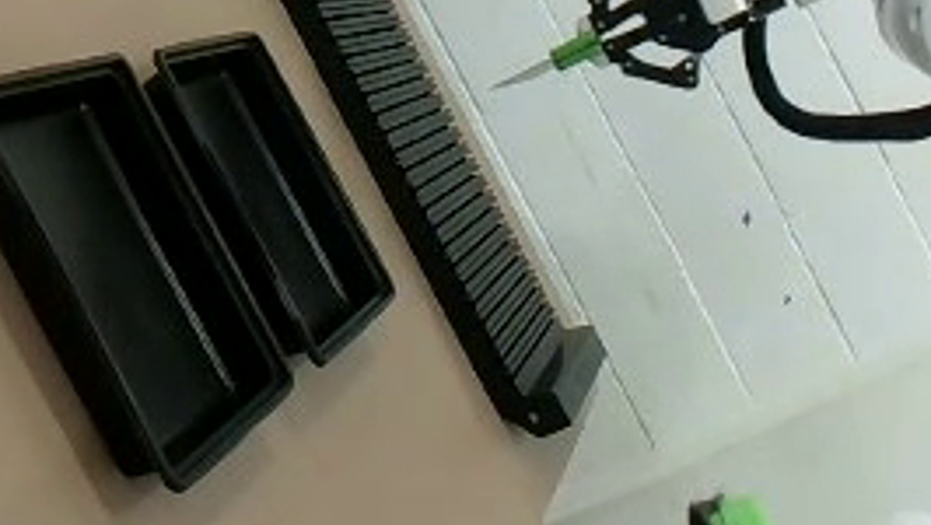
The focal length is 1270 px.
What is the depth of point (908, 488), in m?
1.921
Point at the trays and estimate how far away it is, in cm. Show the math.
Pixel: (173, 246)
Opposite edges: (19, 73), (224, 456)
Span in the image = sqrt((224 - 19)^2 + (456 - 73)^2) = 434 px
Physical span ≈ 19.1 cm
Distance from the camera = focal length * physical span / span in the image = 1270 * 19.1 / 434 = 55.9 cm
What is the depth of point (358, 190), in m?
0.887
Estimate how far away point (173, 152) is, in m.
0.617
